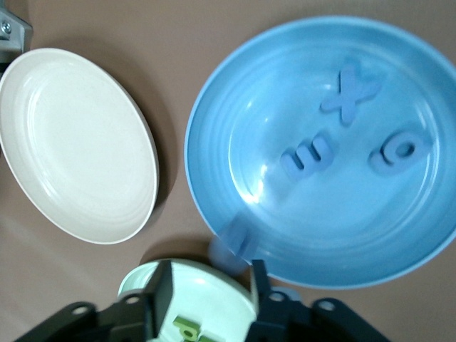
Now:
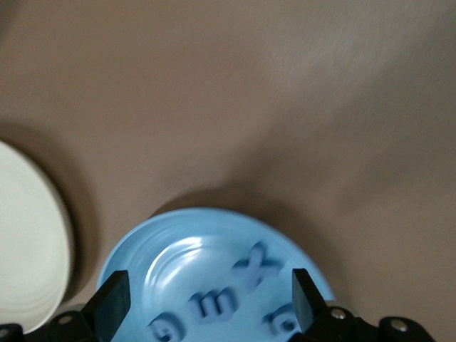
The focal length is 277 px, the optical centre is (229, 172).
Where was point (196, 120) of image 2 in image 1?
out of view
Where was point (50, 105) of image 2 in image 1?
[88, 16]
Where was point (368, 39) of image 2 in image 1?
out of view
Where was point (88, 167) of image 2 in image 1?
[138, 71]
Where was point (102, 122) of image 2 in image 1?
[140, 16]
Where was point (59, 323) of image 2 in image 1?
on the gripper
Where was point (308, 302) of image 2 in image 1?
on the gripper
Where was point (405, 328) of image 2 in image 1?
on the gripper
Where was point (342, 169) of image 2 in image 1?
out of view
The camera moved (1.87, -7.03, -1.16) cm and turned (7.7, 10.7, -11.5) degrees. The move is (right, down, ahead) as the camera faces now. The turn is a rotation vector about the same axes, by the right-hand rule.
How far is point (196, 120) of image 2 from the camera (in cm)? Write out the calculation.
Match in image 1: out of view, so can't triangulate
Depth by eye ≈ 21.6 cm
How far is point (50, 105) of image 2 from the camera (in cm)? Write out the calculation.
Match in image 1: (88, 16)
Lens distortion: small
With the camera's turn undone = (88, 16) rotated by (-7.7, -10.7, 11.5) degrees = (63, 18)
Parallax in y = 18 - 105 = -87 px
Pixels from centre = 18 - 172 = -154 px
Depth = (focal length * move down - pixels from centre * move ahead) / parallax = (277 * (-7.03) - (-154) * (-1.16)) / (-87) = (-1947.31 - 178.64) / (-87) = -2125.95 / (-87) = 24.4 cm
